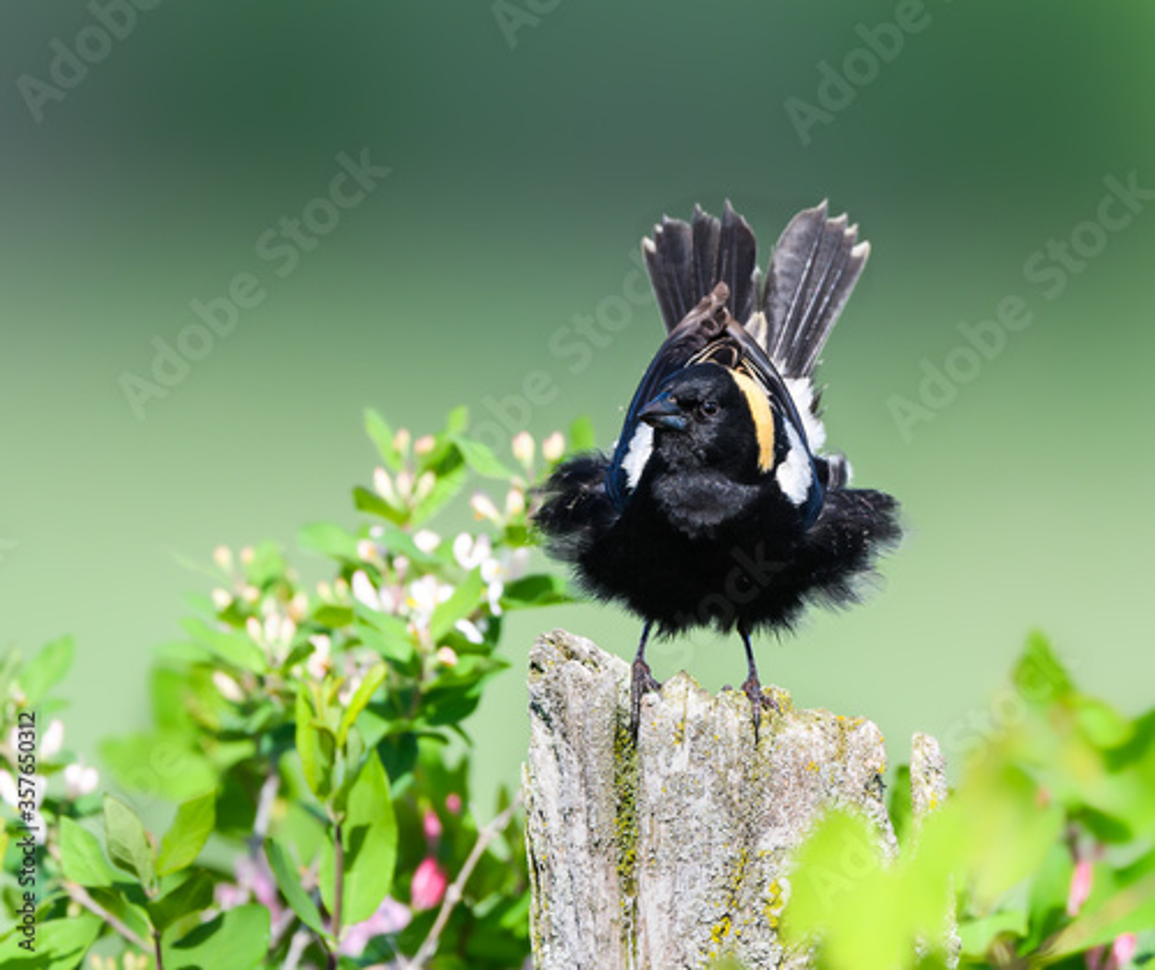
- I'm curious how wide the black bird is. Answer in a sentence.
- A grasp on the black bird requires a jaw opening of about 3.8 inches.
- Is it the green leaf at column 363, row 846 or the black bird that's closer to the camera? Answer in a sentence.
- In the comparison between the green leaf at column 363, row 846 and the black bird, the closer to the camera is the green leaf.
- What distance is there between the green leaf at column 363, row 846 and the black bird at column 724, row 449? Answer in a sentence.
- A straight line from the green leaf at column 363, row 846 to the black bird at column 724, row 449 would be 6.7 inches long.
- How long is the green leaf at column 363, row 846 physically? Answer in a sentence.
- The span of the green leaf at column 363, row 846 along its longest direction is 1.5 inches.
